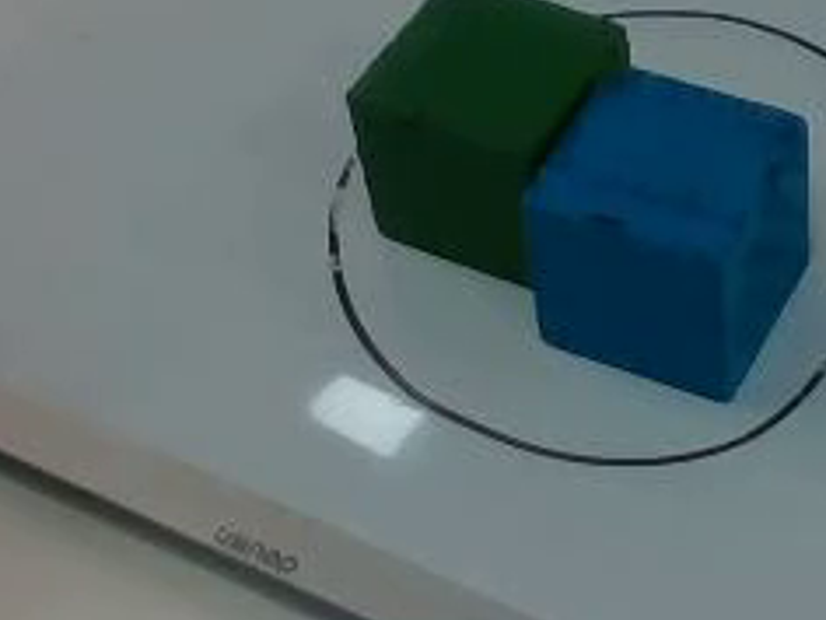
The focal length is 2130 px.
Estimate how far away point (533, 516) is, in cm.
47.4
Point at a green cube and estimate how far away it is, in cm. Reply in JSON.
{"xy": [484, 78], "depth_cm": 49.6}
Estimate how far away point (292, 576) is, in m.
0.467
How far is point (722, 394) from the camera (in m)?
0.489
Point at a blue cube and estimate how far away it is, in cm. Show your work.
Pixel: (670, 243)
Edge pixels: (621, 364), (712, 92)
Size in the image = √((712 - 621)² + (364 - 92)²) = 287 px
Real size ≈ 6.6 cm
Distance = focal length · real size / size in the image = 2130 · 6.6 / 287 = 49.0 cm
